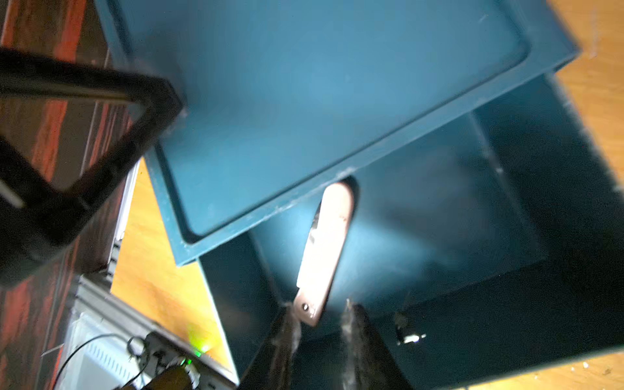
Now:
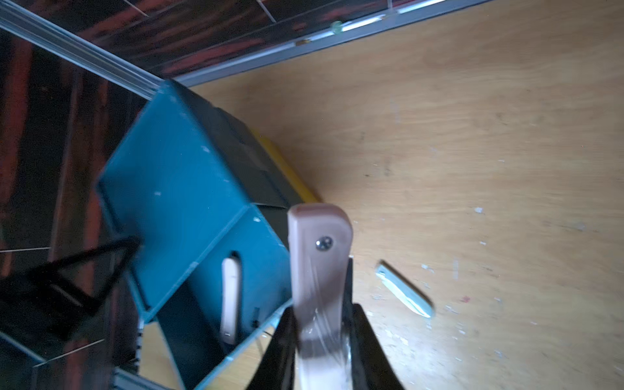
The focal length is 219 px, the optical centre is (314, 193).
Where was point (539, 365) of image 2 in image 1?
out of view
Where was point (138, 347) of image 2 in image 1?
[113, 260]
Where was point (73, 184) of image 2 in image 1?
[33, 0]
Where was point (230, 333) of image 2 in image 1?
[314, 311]
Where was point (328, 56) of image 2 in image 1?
out of view
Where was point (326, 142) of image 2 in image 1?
hidden
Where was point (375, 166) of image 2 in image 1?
hidden
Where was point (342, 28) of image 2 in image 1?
out of view
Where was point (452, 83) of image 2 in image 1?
out of view
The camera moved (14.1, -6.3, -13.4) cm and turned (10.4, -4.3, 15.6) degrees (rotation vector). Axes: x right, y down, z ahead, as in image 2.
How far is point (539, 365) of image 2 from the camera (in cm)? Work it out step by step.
Same point in image 1: out of view, so can't triangulate
Depth by eye: about 28.2 cm
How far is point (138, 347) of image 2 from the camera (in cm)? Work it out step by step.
Same point in image 1: (113, 260)
Lens distortion: small, but non-square pixels can throw off triangulation
Depth by eye: about 60.2 cm
